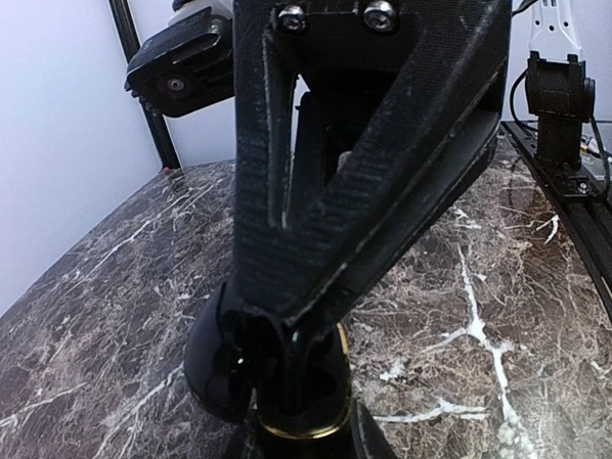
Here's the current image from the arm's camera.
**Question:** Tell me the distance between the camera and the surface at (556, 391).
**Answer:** 0.164 m

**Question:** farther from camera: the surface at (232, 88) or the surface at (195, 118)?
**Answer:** The surface at (195, 118)

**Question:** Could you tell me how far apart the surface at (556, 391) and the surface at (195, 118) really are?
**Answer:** 0.792 m

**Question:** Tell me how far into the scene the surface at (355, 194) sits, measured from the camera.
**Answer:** 0.062 m

